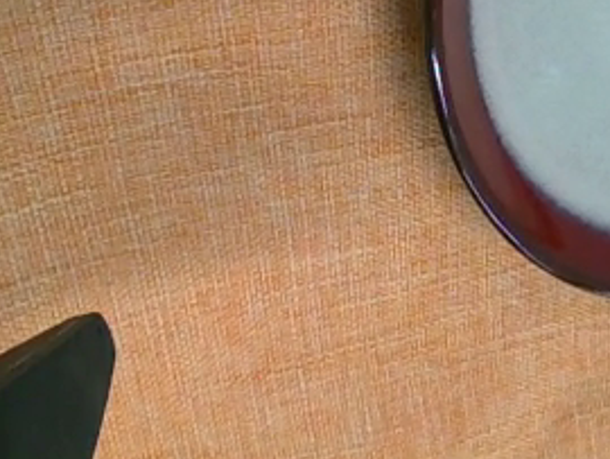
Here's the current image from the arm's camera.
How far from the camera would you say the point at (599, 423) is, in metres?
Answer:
Depth: 0.289m.
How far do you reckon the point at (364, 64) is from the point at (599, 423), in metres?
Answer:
roughly 0.153m
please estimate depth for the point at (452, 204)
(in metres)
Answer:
0.242m, roughly.
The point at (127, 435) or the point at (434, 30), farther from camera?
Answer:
The more distant is the point at (127, 435).
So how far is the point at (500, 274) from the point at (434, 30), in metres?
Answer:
About 0.091m apart.
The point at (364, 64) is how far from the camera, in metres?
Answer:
The point at (364, 64) sits about 0.215m away.
